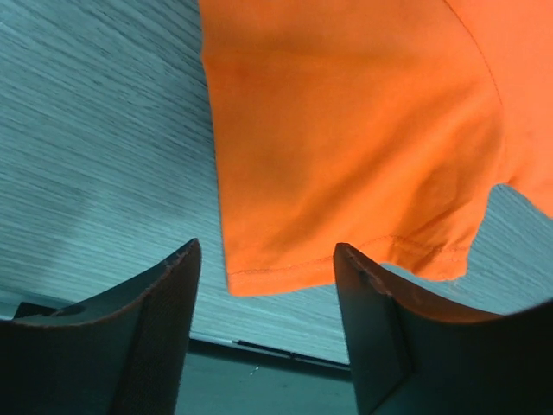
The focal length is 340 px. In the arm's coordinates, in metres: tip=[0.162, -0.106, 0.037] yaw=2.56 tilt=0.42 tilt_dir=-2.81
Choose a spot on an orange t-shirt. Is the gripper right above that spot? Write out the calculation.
Orange t-shirt: at (371, 118)
Going straight down, the gripper lands at: (255, 217)
Error right in the image ≈ 0.057 m
Error up in the image ≈ 0.047 m
Image right, in the arm's axes = (cos(yaw), sin(yaw)) = (cos(2.56), sin(2.56)) = (-0.836, 0.549)
Image up, in the arm's axes = (-sin(yaw), cos(yaw)) = (-0.549, -0.836)
Move = error right × image right + error up × image up = 0.057 × (-0.836, 0.549) + 0.047 × (-0.549, -0.836) = (-0.073, -0.008) m
New position = tip + move = (0.162, -0.106) + (-0.073, -0.008) = (0.089, -0.114) m
Length of the move = √((-0.073)² + (-0.008)²) = 0.073 m
Lined up (within 0.02 m)? 0.073 ≥ 0.02, so no
